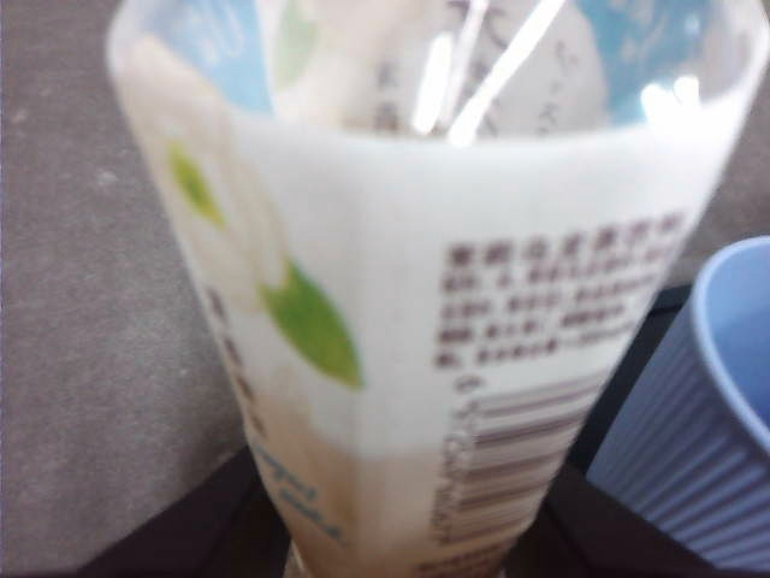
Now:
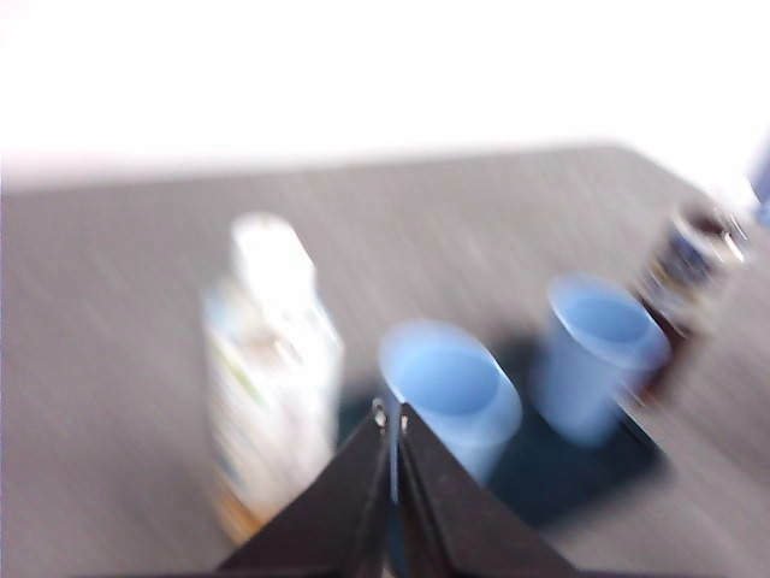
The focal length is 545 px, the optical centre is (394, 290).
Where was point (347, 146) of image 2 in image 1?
out of view
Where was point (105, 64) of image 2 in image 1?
out of view
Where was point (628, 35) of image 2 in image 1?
out of view
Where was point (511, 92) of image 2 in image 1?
out of view
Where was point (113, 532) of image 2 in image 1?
out of view
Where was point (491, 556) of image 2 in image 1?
on the gripper
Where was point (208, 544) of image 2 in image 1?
out of view
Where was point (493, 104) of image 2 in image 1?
out of view
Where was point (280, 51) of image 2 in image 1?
out of view
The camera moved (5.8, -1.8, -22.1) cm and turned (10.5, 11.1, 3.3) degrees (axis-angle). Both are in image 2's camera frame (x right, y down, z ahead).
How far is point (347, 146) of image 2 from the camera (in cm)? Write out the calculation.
Same point in image 1: out of view, so can't triangulate
Depth ≈ 83.6 cm
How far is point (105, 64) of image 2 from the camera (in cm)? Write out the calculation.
Same point in image 1: out of view, so can't triangulate
Depth ≈ 63.2 cm
